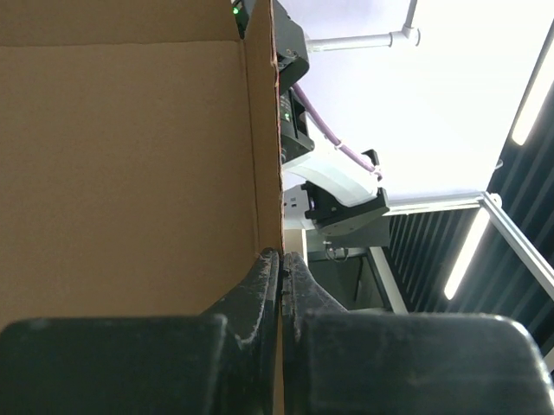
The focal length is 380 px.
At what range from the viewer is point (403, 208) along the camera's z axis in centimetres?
106.5

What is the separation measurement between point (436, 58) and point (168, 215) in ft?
2.63

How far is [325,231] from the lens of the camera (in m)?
0.57

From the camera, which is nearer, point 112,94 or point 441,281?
point 112,94

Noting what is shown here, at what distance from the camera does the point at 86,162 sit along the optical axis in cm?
19.8

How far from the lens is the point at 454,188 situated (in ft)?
3.47

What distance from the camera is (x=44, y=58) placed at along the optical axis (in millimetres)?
199

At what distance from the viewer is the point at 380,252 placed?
450.8 cm

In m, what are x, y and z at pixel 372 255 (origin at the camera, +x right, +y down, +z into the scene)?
(1.166, 0.585, 4.526)

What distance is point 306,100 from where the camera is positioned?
382 millimetres

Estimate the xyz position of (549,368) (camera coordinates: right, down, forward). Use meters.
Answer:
(1.676, 0.994, 2.235)

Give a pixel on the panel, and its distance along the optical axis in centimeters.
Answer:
(91, 173), 19.8 centimeters

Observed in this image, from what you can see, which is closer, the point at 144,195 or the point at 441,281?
the point at 144,195

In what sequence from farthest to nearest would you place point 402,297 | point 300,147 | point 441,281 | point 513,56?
1. point 402,297
2. point 441,281
3. point 513,56
4. point 300,147

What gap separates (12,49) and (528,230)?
9.371ft

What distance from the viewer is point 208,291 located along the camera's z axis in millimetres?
193

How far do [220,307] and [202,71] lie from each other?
161mm

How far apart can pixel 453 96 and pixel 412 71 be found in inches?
5.10
